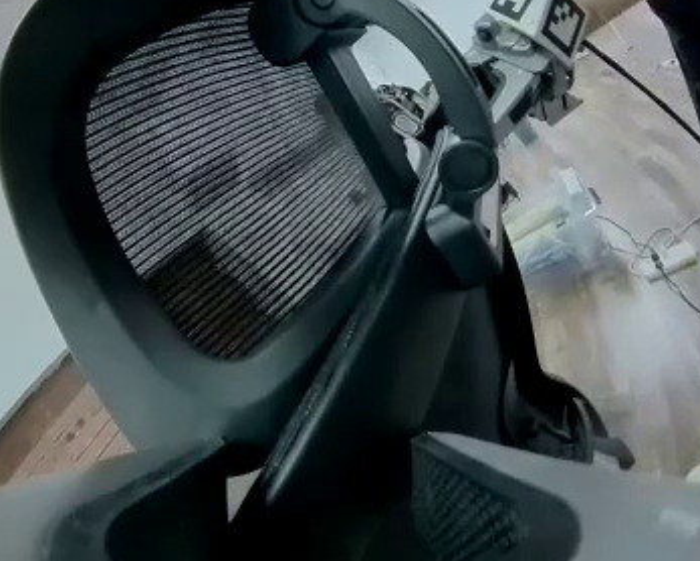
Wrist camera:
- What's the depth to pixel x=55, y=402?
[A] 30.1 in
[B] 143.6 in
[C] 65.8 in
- [A] 30.1 in
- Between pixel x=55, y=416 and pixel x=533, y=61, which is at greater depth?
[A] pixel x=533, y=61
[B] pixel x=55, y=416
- [B] pixel x=55, y=416
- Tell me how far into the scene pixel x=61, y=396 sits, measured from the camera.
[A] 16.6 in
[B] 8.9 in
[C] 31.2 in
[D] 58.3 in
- [C] 31.2 in
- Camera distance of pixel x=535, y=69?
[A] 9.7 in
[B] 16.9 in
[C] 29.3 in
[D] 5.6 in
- [A] 9.7 in
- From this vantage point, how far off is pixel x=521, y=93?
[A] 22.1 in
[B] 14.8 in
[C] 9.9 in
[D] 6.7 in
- [C] 9.9 in
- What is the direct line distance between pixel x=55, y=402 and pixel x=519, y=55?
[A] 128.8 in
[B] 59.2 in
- [B] 59.2 in
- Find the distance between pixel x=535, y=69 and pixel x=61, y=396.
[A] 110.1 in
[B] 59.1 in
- [B] 59.1 in
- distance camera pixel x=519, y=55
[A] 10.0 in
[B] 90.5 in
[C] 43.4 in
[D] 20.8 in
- [A] 10.0 in
